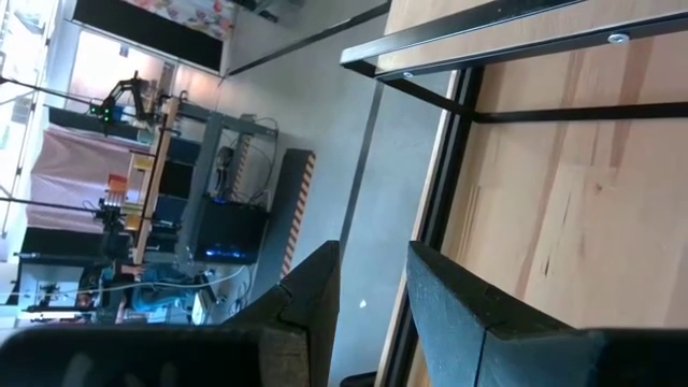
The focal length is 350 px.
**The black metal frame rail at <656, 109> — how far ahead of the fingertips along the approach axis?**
The black metal frame rail at <656, 109>: 156 millimetres.

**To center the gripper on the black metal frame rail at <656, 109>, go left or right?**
The black metal frame rail at <656, 109>? right.

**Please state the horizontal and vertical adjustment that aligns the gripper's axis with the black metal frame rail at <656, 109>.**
Shift 210 millimetres right and 30 millimetres up.

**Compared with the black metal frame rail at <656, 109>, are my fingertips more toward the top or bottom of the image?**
The fingertips are nearer the bottom of the image than the black metal frame rail at <656, 109>.

